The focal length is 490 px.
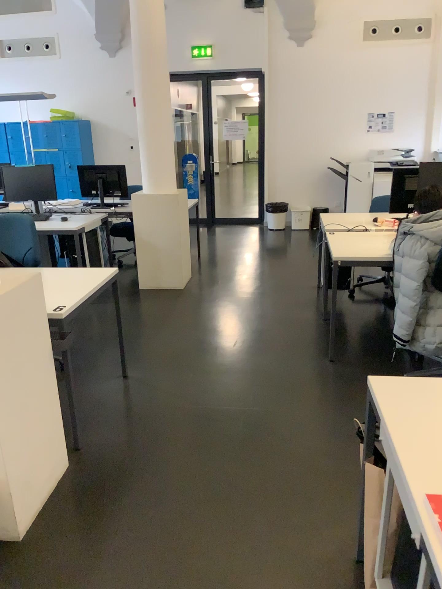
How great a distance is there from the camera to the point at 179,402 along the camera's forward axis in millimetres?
2844

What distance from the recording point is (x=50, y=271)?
2879 mm

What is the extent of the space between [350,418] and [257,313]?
1.67m

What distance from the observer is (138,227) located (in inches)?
193

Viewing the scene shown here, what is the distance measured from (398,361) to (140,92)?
326 cm

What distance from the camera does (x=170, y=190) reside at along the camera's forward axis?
478cm

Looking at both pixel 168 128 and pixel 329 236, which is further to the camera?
pixel 168 128

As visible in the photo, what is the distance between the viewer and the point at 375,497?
1.52 metres

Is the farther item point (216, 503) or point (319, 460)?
point (319, 460)

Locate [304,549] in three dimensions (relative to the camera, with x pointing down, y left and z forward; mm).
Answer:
(967, -310, 1810)

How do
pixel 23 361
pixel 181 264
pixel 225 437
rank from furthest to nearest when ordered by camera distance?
1. pixel 181 264
2. pixel 225 437
3. pixel 23 361

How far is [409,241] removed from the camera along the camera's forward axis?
2.74 metres

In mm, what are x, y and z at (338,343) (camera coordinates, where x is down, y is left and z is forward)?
(368, -795, 3293)

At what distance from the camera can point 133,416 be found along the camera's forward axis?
106 inches

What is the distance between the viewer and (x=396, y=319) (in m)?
2.85

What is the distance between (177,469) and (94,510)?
0.41 metres

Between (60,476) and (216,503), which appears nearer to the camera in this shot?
(216,503)

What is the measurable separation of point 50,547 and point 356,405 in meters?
1.74

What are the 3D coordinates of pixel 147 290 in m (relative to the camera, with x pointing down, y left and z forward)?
(0.02, 0.73, 4.90)

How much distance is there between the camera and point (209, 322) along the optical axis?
405cm

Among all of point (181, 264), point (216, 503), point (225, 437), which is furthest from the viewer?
point (181, 264)

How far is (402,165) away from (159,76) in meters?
2.32

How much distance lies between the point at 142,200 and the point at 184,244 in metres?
0.59
